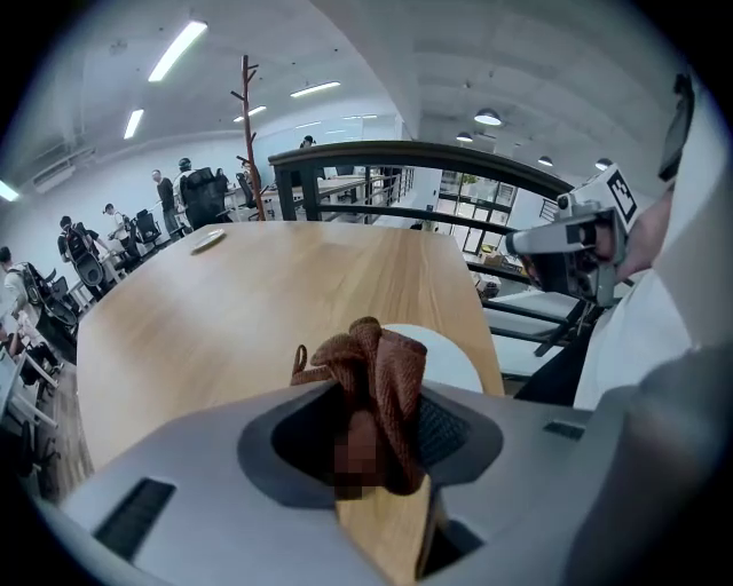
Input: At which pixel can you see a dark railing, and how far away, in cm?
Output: (x=401, y=155), 44.2 cm
